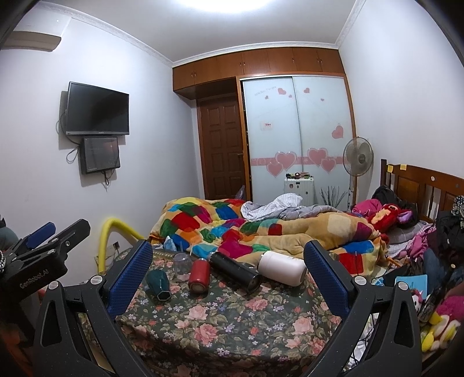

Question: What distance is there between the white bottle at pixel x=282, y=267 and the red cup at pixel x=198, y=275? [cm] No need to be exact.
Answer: ~24 cm

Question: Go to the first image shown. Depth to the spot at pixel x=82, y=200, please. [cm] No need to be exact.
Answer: ~105 cm

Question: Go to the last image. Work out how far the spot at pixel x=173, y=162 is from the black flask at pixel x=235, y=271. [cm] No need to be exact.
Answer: ~217 cm

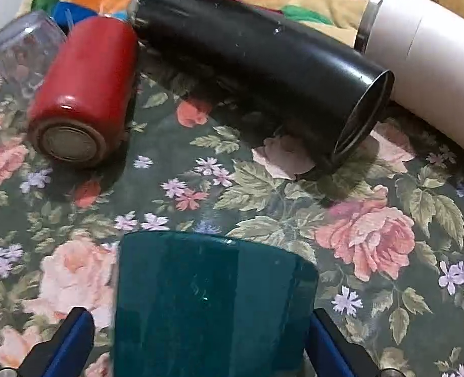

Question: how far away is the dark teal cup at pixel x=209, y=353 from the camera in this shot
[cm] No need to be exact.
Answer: ~7 cm

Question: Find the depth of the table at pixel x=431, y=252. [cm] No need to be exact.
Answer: ~14 cm

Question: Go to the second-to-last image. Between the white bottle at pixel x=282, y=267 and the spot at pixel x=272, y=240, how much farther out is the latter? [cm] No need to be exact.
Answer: ~42 cm

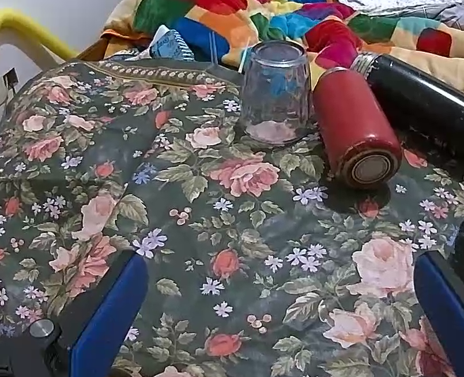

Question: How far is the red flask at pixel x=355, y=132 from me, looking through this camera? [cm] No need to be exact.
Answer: ~25 cm

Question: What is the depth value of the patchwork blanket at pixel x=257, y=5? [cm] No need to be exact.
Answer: ~74 cm

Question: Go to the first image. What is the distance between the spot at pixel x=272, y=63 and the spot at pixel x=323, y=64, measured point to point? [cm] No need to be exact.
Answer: ~71 cm

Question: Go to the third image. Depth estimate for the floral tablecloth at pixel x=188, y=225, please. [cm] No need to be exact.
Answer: ~27 cm

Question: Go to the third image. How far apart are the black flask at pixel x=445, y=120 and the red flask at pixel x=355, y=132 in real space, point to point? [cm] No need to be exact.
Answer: ~11 cm

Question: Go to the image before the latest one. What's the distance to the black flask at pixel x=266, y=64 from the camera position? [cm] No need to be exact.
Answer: ~15 cm

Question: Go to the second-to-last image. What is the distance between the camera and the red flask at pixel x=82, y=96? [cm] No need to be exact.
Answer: ~15 cm

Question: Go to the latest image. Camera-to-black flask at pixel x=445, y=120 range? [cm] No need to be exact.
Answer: ~28 cm

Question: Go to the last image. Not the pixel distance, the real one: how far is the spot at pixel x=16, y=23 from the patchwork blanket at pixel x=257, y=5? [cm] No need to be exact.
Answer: ~88 cm

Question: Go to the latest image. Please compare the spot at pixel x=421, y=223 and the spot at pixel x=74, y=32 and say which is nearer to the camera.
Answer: the spot at pixel x=421, y=223

